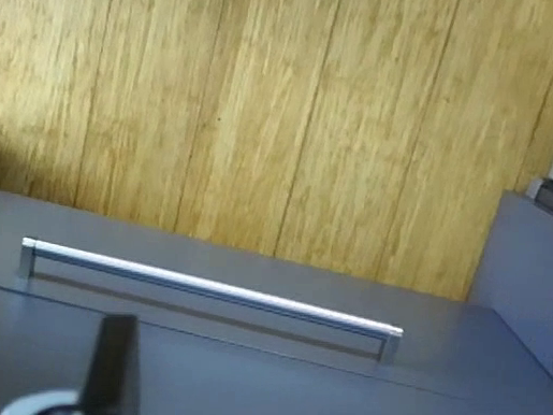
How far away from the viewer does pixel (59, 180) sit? 40.3 inches
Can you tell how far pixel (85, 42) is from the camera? 38.9 inches
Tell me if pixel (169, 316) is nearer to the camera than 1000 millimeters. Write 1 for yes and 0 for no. 1
